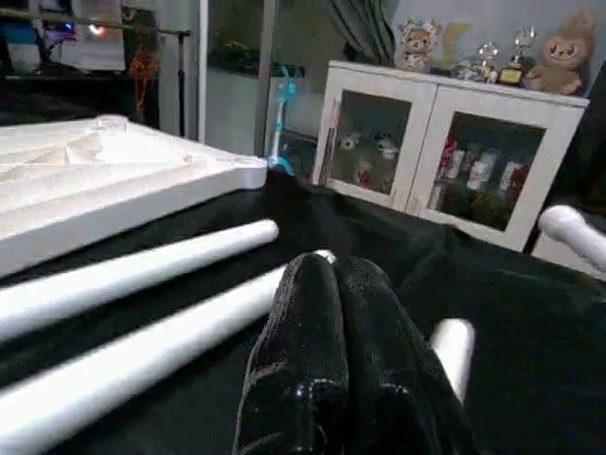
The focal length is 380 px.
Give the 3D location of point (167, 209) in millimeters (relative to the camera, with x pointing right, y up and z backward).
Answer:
(-169, 26, -465)

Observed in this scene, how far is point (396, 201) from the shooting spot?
127.3cm

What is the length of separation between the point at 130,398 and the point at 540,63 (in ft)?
4.178

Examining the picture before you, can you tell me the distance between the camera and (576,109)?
0.933 m

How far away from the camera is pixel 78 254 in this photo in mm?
366

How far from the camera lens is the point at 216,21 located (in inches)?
82.13

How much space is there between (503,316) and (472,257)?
4.70 inches

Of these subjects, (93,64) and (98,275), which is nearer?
(98,275)

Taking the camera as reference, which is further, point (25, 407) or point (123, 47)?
point (123, 47)

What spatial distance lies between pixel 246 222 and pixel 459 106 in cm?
86.1

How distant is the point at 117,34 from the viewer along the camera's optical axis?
159.1cm

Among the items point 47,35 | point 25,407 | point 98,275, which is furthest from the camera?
point 47,35

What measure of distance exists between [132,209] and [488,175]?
1027mm

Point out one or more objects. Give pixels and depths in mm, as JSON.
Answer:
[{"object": "white cabinet", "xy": [454, 161], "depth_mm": 1161}]

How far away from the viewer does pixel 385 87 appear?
1.163 m

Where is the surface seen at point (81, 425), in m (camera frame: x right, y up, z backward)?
(-0.119, -0.104, -0.200)

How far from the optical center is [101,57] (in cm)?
158.1

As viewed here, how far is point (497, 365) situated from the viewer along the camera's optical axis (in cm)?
30.7
